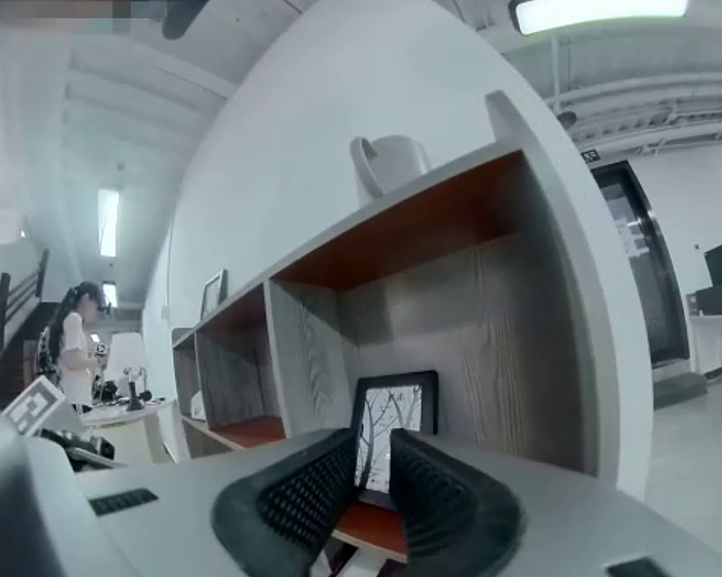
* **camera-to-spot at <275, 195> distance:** 546mm
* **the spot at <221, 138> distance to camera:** 1073mm
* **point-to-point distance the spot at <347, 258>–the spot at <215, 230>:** 826mm
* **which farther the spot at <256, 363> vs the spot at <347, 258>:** The spot at <256, 363>
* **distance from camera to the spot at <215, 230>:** 819mm
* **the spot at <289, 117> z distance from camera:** 586mm
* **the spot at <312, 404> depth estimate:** 237mm
